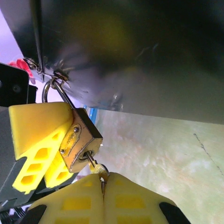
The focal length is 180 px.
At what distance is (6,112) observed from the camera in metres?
0.108

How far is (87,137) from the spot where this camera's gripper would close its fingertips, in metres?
0.025

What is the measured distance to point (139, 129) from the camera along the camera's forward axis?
238mm

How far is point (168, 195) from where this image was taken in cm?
17.0

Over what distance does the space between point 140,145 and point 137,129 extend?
23 millimetres

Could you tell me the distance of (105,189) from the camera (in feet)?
0.243

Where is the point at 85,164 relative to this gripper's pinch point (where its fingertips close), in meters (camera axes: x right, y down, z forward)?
(-0.011, -0.006, 0.013)

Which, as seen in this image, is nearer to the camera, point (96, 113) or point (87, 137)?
point (87, 137)

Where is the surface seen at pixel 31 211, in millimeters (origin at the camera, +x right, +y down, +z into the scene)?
(-27, 33, 58)

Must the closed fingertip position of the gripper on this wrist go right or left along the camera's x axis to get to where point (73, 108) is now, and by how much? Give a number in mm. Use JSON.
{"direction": "left", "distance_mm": 18}

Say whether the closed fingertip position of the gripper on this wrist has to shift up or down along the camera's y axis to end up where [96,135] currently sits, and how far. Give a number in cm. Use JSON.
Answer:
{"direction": "up", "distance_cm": 2.4}

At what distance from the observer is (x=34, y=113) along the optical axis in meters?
0.104

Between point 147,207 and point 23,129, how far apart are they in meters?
0.075

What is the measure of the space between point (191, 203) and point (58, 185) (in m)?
0.105

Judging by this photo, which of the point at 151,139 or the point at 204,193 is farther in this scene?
the point at 151,139

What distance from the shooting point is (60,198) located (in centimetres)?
6.7

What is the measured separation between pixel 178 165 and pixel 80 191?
11.8cm

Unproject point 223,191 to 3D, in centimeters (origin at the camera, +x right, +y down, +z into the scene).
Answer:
(7.3, 5.3, 12.4)

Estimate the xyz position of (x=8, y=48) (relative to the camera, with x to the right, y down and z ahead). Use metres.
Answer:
(-0.377, -0.232, 0.633)

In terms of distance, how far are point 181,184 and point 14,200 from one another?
130 millimetres

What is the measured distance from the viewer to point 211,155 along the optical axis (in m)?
0.136

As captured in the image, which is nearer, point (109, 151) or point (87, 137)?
point (87, 137)

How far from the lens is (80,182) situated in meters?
0.080

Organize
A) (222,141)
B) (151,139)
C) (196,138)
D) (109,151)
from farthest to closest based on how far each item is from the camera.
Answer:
1. (109,151)
2. (151,139)
3. (196,138)
4. (222,141)

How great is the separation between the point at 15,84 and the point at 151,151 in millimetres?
159

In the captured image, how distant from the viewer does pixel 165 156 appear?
0.182 m

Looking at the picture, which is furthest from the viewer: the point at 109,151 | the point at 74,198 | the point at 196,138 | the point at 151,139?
the point at 109,151
